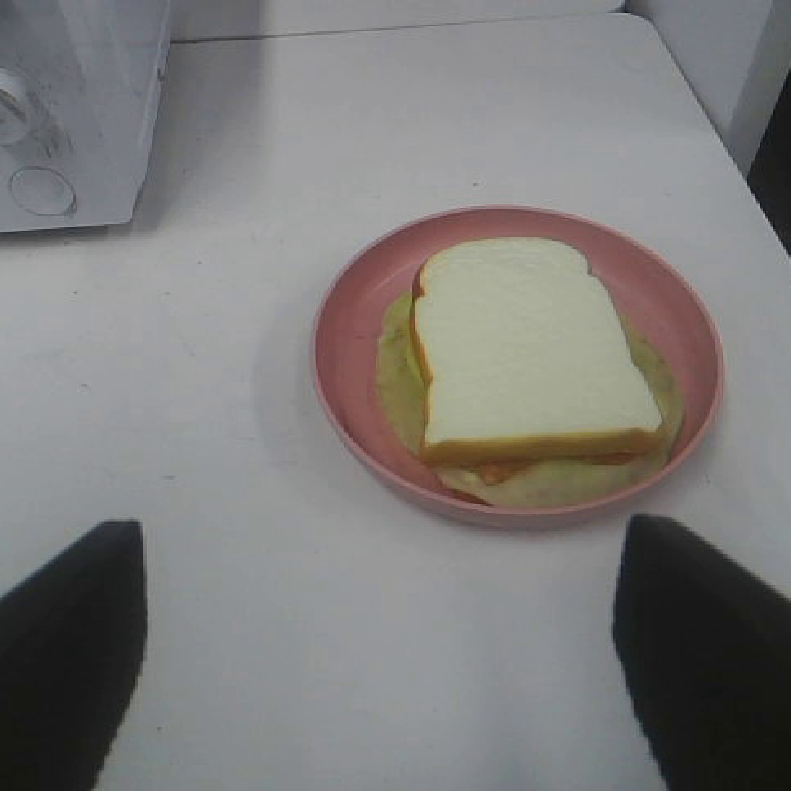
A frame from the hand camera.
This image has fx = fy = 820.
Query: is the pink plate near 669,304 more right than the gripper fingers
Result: Yes.
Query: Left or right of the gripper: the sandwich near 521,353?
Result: Right.
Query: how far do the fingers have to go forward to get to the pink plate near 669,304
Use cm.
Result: 32.9 centimetres.
